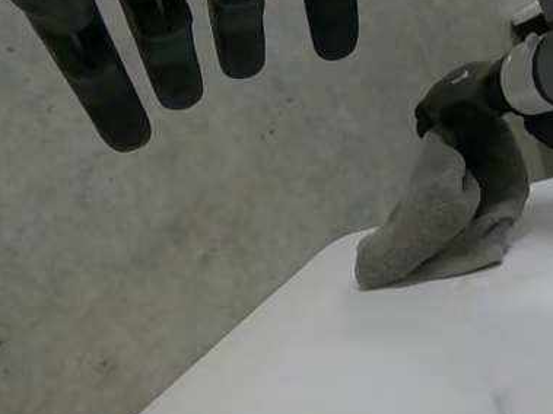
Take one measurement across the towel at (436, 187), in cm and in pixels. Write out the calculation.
Physical size ≈ 14.9 cm
Edges: (428, 133), (449, 276)
Size in the image = √((449 − 428)² + (276 − 133)²) = 145 px
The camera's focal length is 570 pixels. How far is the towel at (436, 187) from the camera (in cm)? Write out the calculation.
Distance from the camera = focal length × physical size ÷ size in the image = 570 × 14.9 ÷ 145 = 58.6 cm
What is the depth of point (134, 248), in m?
0.746
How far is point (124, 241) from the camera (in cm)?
73.6
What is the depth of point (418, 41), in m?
1.262
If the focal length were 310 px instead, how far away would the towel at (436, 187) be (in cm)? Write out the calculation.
Distance from the camera = focal length × physical size ÷ size in the image = 310 × 14.9 ÷ 145 = 31.9 cm
